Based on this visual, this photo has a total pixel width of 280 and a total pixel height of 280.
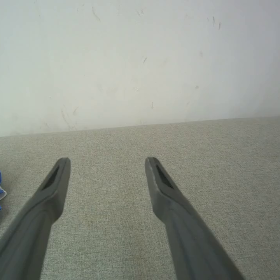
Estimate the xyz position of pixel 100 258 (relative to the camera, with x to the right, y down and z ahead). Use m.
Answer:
(-0.042, 0.127, 0.203)

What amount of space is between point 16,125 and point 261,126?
2.121 ft

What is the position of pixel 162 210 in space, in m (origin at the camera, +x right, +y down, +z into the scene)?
(0.009, 0.030, 0.083)

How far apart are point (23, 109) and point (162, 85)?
41.0cm

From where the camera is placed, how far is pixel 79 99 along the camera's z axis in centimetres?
53.1

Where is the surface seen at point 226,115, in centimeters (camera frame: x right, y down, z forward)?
(28.1, -7.9, 66.1)

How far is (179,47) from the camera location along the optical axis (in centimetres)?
49.4

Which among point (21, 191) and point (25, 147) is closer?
point (21, 191)

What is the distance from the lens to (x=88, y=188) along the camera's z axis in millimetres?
279

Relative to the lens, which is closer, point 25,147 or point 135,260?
point 135,260

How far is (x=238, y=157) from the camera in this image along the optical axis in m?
0.34

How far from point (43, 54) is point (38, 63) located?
0.095 ft

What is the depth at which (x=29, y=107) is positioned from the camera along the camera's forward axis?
517 millimetres

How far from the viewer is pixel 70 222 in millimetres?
234

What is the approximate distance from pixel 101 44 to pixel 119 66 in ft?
0.23

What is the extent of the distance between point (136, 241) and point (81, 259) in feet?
0.21

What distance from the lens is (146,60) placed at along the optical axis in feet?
1.63

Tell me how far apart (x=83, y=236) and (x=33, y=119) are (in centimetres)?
44.8

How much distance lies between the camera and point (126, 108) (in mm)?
577

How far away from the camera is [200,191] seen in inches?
10.94

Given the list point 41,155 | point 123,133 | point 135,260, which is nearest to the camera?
point 135,260

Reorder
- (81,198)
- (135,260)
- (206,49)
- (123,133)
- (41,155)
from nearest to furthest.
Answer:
(135,260), (81,198), (41,155), (123,133), (206,49)

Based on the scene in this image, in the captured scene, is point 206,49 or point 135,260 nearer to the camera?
point 135,260
